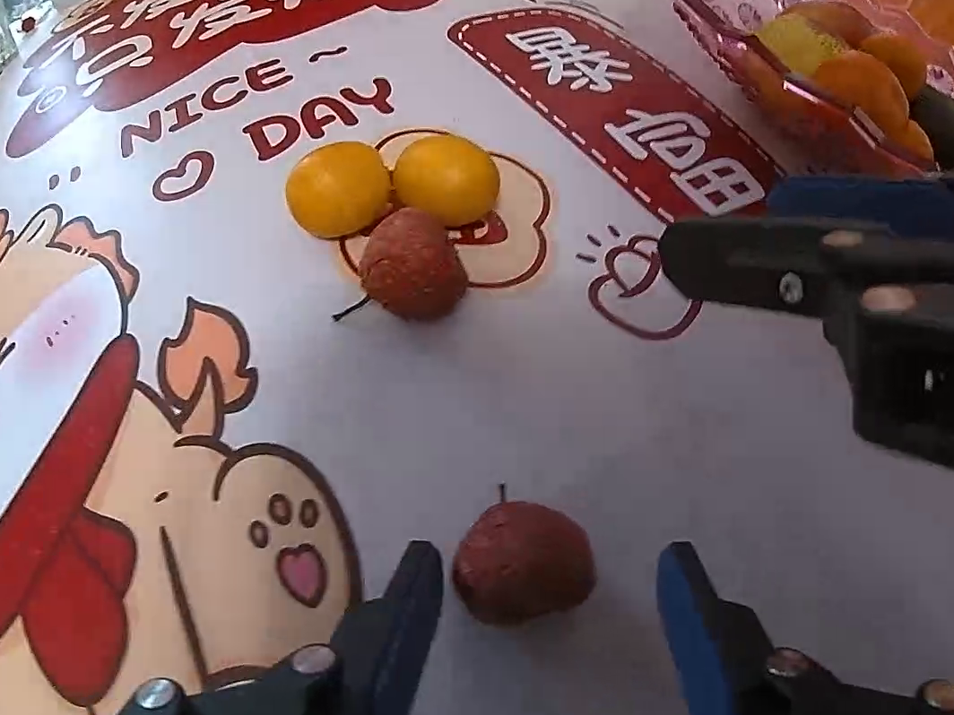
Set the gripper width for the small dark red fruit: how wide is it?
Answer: About 31 mm
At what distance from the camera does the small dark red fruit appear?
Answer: About 118 mm
